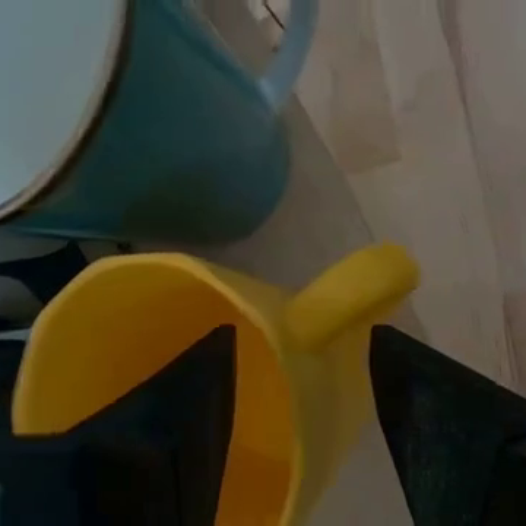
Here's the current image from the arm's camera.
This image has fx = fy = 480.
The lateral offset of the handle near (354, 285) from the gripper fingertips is 0.012 m to the right.
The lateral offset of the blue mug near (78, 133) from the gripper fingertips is 0.054 m to the left.
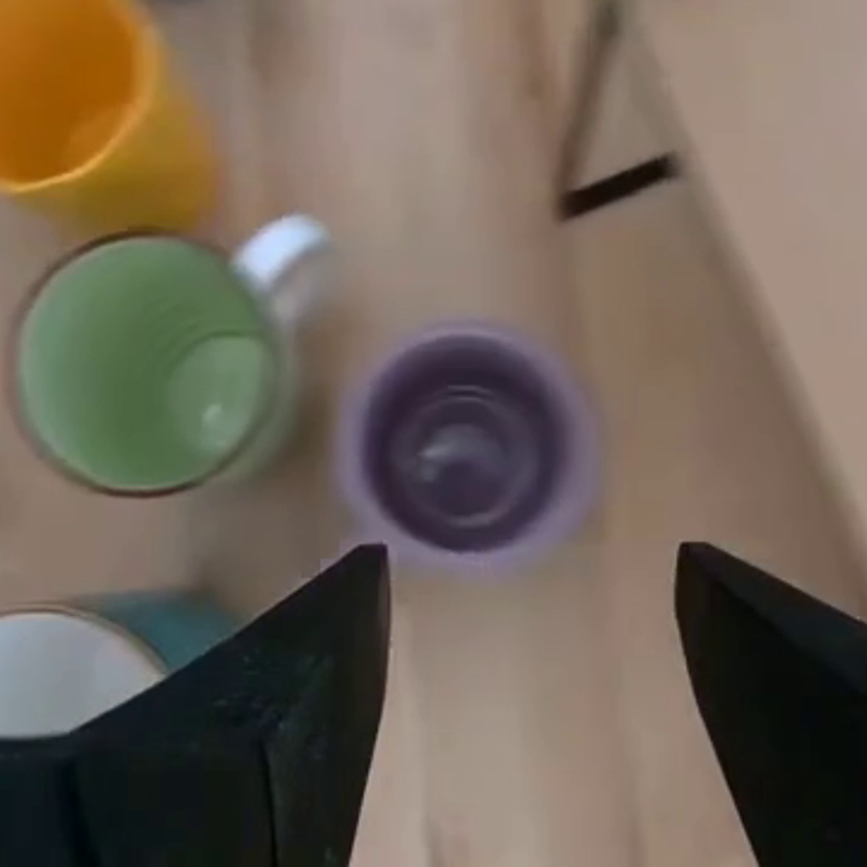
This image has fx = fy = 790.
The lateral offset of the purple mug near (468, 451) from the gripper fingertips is 0.011 m to the left.
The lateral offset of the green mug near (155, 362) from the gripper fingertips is 0.138 m to the left.
